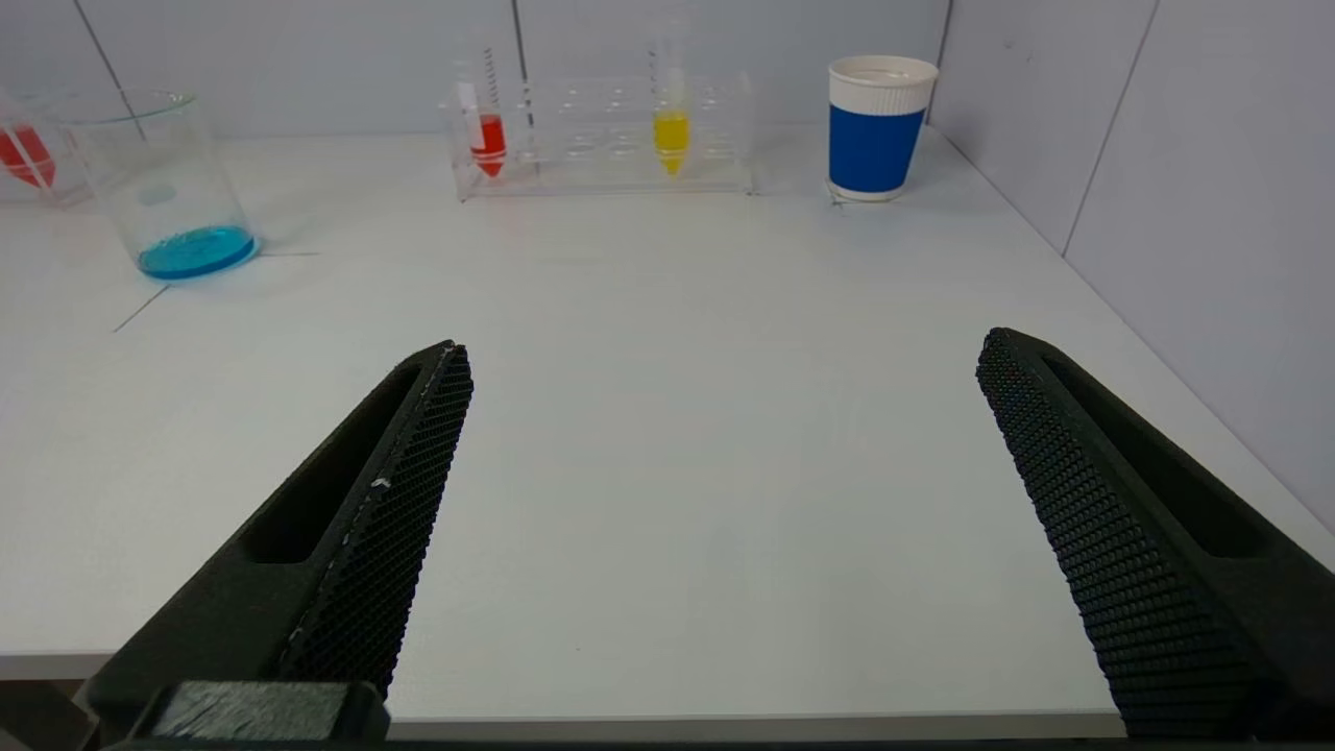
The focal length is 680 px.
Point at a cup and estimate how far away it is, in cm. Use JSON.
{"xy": [878, 81], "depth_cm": 46.6}
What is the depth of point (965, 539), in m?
0.270
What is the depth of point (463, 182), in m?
0.543
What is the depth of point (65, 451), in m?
0.323
